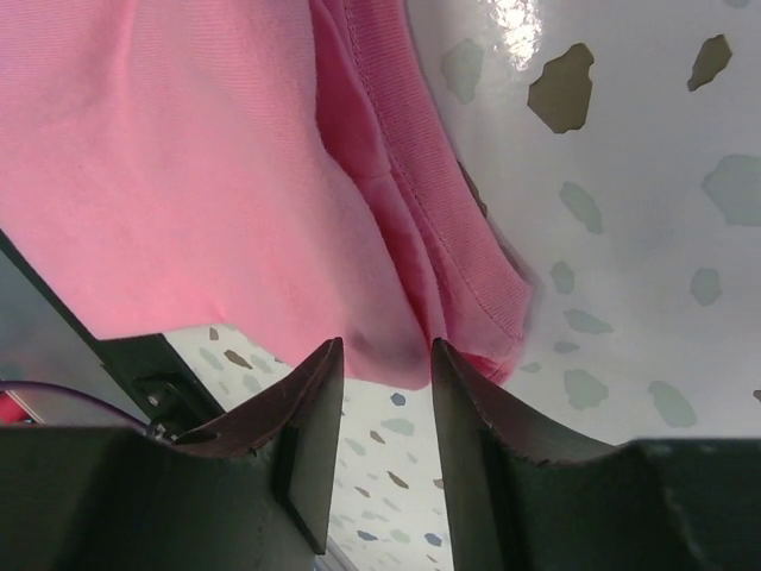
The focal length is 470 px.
What advance is still needed to bring the fingertips level with the pink t-shirt @ <178, 155>? -> 4.2 centimetres
The pink t-shirt @ <178, 155> is on the left or the right of the end effector? -> left
